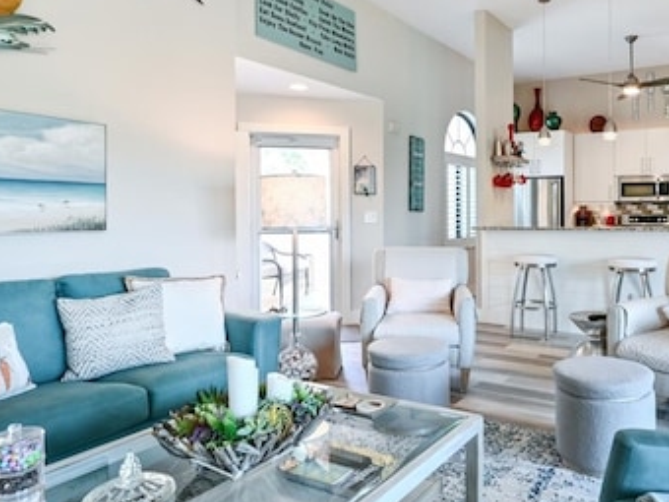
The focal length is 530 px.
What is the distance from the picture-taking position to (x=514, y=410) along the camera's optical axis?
3018 mm

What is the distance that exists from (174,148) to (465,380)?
2375 mm

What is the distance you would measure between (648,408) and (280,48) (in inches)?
144

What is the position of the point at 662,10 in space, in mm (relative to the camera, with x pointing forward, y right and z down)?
(4778, 3384, -2497)

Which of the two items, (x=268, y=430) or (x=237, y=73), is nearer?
(x=268, y=430)

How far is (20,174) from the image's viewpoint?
2953mm

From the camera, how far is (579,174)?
7.01 metres

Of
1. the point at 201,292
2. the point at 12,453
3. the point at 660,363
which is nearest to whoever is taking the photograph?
the point at 12,453

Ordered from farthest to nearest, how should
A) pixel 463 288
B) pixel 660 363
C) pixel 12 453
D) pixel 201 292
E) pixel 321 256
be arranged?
1. pixel 321 256
2. pixel 463 288
3. pixel 201 292
4. pixel 660 363
5. pixel 12 453

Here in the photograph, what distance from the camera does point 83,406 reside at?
2.35 metres

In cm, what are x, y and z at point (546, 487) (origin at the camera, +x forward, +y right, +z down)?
(216, 91, 101)

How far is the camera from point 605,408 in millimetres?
2145

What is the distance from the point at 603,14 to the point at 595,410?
4583mm

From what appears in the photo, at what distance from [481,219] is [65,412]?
4.08 meters

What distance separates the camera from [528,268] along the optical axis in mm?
4966

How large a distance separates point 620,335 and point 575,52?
4.97 m

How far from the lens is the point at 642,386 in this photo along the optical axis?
7.06 feet

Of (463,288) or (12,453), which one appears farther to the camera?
(463,288)

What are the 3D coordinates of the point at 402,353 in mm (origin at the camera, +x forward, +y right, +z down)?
(2918, 397, 557)

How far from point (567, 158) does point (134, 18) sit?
577cm

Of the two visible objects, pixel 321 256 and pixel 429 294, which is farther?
pixel 321 256

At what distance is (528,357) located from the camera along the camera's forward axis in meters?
4.08

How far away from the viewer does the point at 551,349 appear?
4.25 m
